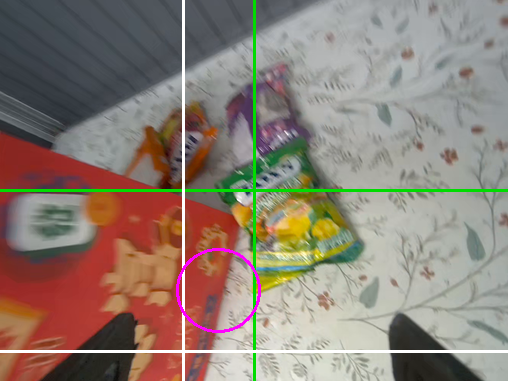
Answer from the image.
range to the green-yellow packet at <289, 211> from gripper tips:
23 centimeters
